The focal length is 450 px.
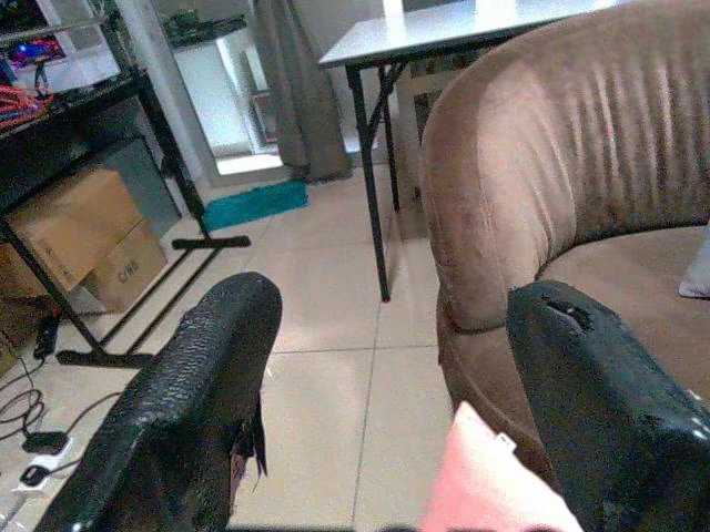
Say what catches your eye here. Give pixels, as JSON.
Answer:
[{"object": "pink pillow", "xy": [488, 483]}]

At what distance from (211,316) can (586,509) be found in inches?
2.70

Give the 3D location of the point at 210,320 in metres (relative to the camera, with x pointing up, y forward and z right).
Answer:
(-0.010, 0.076, -0.025)

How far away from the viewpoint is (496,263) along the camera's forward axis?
0.648 metres

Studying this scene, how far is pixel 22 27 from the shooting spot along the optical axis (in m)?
1.407

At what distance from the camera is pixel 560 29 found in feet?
2.598

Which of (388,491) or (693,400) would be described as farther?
(388,491)

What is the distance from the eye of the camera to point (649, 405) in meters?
0.061

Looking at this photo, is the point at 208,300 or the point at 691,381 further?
the point at 691,381

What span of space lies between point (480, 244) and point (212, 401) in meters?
0.602

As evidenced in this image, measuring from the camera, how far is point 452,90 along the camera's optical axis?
0.755m

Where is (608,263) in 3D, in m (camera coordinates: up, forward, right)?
(0.000, 0.771, 0.423)

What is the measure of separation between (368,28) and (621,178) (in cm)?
84.9

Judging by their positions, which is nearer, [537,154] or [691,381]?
[691,381]

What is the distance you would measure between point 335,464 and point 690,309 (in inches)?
28.90

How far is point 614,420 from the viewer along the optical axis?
0.065m

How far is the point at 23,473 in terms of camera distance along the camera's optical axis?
105.6 centimetres

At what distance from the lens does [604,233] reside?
2.737 feet
